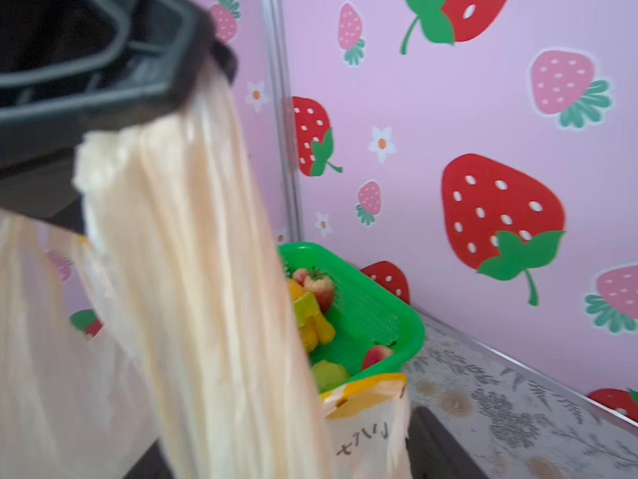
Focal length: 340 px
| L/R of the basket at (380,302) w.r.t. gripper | right |
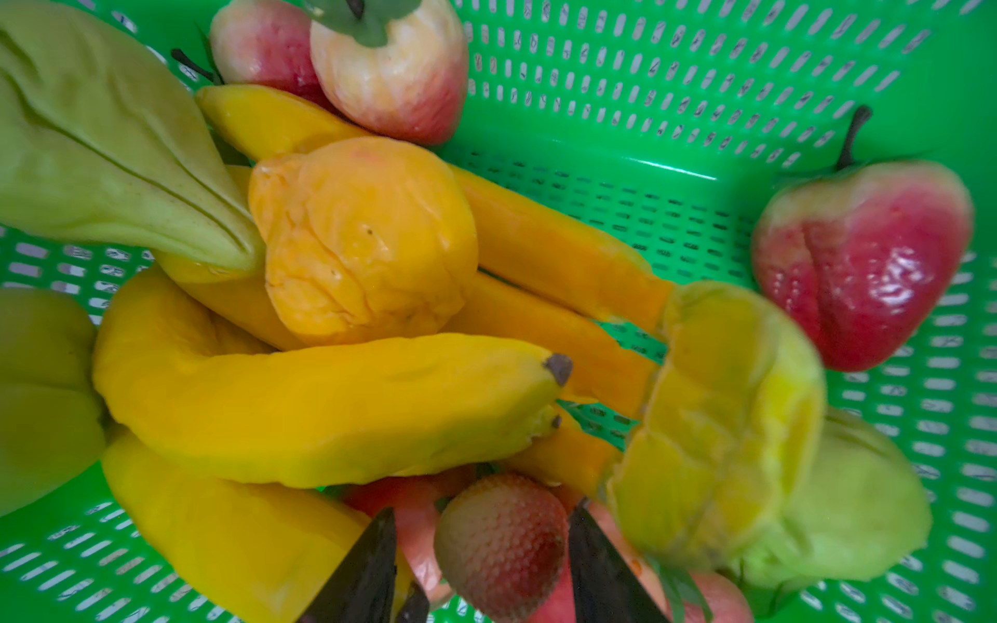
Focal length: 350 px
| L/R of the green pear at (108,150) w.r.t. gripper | left |
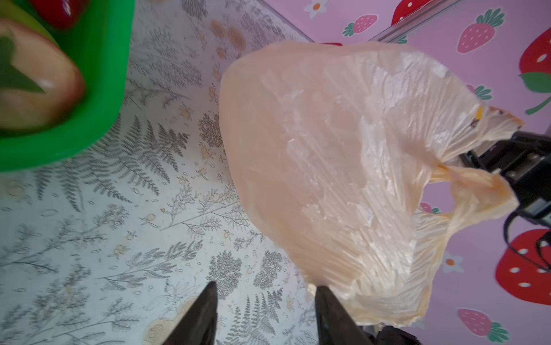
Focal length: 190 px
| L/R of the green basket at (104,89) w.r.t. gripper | left |
